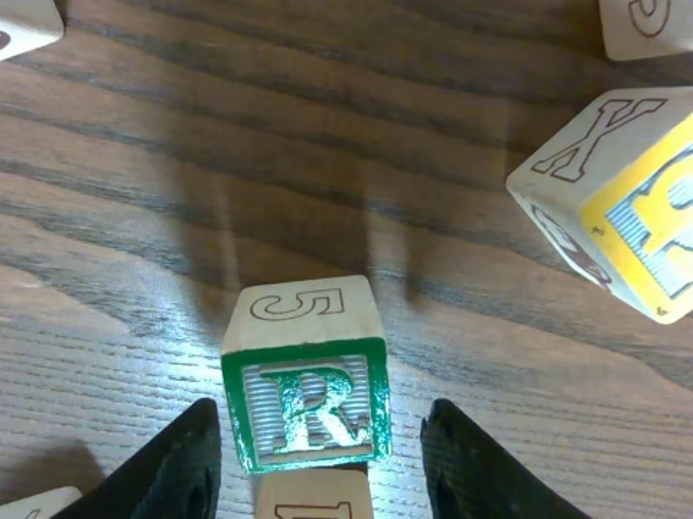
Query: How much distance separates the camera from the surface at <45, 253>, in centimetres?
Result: 10.3 centimeters
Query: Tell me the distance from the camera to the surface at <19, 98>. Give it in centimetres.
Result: 9.2 centimeters
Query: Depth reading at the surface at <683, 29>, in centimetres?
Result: 7.9 centimeters
